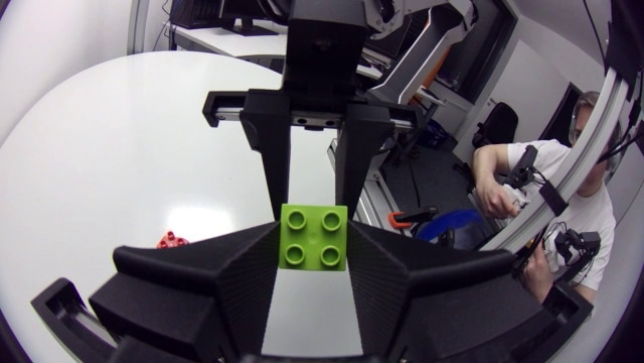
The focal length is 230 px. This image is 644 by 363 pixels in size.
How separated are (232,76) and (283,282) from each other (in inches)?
24.01

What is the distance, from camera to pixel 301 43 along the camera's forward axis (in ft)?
0.382

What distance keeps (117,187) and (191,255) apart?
0.340m

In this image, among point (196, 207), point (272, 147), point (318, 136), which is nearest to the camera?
point (272, 147)

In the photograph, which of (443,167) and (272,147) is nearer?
(272,147)

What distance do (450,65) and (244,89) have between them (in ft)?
10.961

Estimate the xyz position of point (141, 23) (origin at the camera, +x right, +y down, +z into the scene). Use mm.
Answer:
(-609, -502, 530)

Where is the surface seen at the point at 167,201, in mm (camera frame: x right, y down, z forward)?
(-208, 54, 281)

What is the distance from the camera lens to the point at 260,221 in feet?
1.042

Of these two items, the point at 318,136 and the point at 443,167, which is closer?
the point at 318,136

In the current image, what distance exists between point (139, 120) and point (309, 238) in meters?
0.459

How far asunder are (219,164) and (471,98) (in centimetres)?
392.6

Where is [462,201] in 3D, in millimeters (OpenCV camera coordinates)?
(1589, 389, 2004)

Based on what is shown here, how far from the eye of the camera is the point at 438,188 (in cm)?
201.4

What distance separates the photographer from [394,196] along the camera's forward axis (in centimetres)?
169.0

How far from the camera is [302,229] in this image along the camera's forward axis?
10.9cm

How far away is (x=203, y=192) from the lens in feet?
1.042

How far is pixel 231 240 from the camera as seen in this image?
0.066 meters

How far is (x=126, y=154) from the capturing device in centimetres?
30.1

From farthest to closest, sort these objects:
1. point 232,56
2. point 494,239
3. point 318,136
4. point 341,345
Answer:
point 232,56 → point 318,136 → point 341,345 → point 494,239

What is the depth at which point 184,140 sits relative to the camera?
0.379m

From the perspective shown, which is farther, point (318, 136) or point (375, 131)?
point (318, 136)

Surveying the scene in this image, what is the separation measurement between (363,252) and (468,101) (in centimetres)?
378.2
